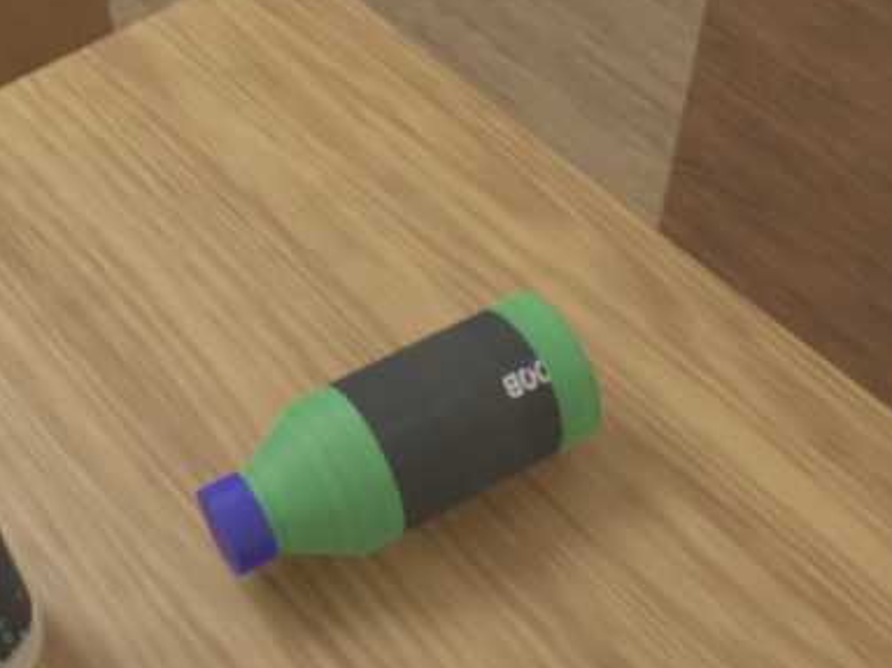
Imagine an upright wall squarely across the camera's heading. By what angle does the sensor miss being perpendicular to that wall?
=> 39 degrees
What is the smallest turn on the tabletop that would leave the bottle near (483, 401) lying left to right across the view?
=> 33 degrees
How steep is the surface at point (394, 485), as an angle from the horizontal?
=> 55 degrees
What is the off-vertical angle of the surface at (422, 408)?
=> 72 degrees
